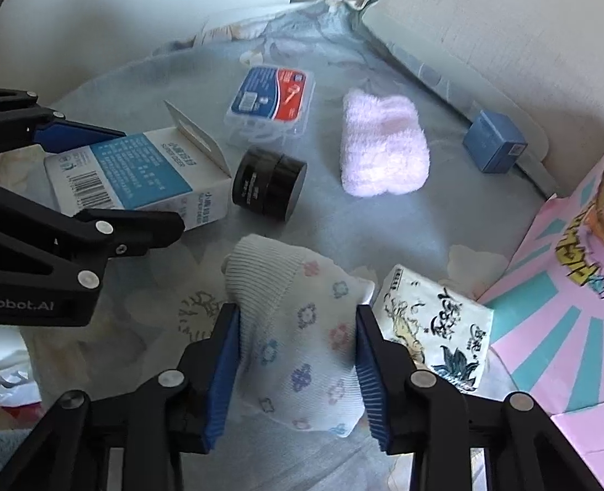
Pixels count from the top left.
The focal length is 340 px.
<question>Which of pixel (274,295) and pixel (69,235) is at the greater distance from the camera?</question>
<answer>That's pixel (274,295).</answer>
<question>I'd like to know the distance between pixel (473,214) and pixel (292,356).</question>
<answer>Approximately 0.181 meters.</answer>
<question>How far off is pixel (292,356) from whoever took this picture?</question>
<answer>Approximately 0.106 meters.</answer>
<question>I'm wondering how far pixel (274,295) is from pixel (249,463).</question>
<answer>Roughly 0.083 meters.</answer>
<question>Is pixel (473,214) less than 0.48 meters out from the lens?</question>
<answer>yes</answer>
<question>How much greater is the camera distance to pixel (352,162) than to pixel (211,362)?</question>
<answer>It's 0.112 meters deeper.</answer>
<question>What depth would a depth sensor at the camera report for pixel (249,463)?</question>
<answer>Roughly 0.128 meters.</answer>
